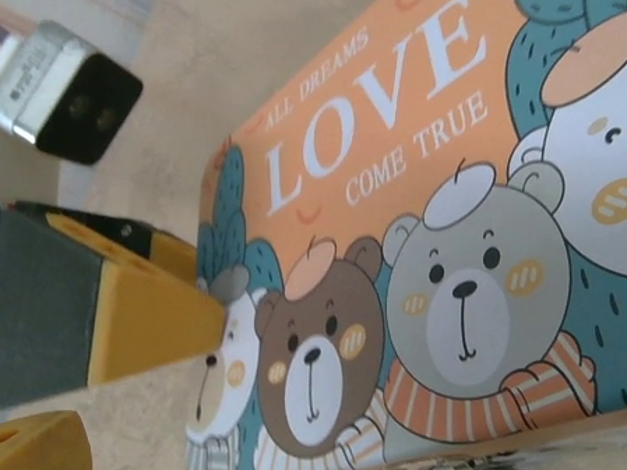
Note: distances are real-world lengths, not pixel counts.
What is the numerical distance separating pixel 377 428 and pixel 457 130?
0.222 feet

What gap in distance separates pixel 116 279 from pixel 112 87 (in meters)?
0.093

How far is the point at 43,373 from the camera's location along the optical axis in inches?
6.22

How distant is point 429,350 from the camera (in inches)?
4.35

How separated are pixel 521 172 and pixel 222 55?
0.389 m

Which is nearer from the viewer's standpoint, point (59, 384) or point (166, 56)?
point (59, 384)

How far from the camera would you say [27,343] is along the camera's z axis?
15.9 centimetres

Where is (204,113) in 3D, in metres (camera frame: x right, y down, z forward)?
(-0.085, -0.096, 0.444)

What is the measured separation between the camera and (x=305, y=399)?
0.136m

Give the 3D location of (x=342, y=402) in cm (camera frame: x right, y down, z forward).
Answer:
(0.7, 3.9, 12.6)

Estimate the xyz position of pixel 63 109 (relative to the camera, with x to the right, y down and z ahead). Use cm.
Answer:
(-8.7, -4.4, 20.1)

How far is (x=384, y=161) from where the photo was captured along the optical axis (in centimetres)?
13.9

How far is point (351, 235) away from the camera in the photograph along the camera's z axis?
0.141 meters

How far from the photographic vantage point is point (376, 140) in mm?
144

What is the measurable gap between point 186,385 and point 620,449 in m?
0.257

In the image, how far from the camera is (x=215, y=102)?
0.435 m

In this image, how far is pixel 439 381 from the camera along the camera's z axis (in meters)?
0.106

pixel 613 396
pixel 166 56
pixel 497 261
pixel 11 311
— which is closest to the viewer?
pixel 613 396

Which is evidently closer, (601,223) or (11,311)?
(601,223)

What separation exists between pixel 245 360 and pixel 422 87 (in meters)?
0.091

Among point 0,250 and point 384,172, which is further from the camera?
point 0,250

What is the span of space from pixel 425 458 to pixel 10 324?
12.1 centimetres

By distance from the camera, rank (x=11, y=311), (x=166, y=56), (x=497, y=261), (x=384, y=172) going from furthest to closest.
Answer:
(x=166, y=56)
(x=11, y=311)
(x=384, y=172)
(x=497, y=261)
